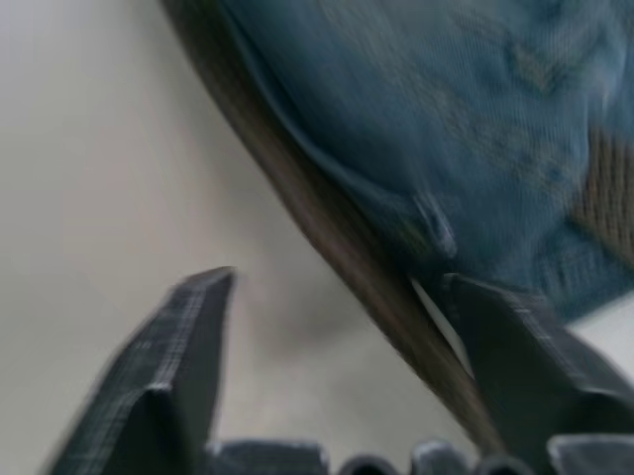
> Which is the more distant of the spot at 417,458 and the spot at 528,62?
spot at 528,62
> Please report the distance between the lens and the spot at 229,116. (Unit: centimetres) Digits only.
12.0
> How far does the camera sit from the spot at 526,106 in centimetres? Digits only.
11.5
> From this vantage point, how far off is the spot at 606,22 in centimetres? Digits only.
12.6
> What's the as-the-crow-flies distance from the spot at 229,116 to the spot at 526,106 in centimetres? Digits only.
9.0
